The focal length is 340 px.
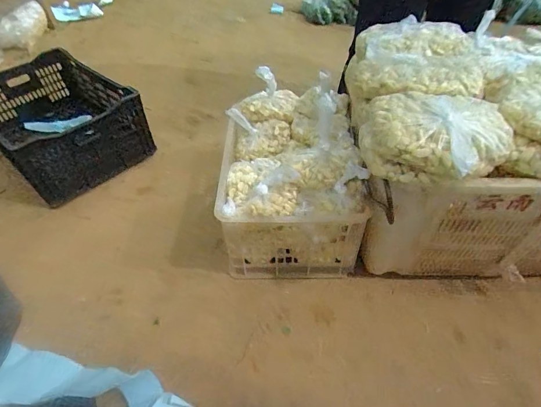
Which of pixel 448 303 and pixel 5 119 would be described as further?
pixel 5 119

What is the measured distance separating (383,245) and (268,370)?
1.203 ft

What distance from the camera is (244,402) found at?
0.684 metres

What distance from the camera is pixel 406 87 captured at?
22.64 inches

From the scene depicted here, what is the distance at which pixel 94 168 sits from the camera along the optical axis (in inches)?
46.35

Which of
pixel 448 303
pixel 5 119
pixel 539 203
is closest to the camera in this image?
pixel 539 203

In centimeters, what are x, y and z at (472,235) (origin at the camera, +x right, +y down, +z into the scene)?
(40.0, 6.4, 67.8)

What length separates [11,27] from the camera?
190.4 centimetres

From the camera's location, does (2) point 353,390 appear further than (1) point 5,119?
No

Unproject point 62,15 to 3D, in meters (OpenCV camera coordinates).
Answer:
(-1.400, -1.260, 2.305)

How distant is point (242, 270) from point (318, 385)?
310 mm

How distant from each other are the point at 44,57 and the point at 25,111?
0.226 metres

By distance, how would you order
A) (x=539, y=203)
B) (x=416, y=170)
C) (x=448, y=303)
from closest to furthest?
(x=416, y=170), (x=539, y=203), (x=448, y=303)

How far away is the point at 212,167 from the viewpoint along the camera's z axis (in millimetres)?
1159

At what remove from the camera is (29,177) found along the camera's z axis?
1125 mm

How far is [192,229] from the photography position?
0.999m

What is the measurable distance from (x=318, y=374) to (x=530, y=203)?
0.508 meters

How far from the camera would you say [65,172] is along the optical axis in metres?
1.149

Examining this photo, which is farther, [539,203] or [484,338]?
[484,338]

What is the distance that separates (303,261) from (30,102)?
1.308 meters

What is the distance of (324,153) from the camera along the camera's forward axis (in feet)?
2.326

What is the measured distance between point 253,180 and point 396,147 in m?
0.358

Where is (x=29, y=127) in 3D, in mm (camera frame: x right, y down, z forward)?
(-957, -303, 1359)
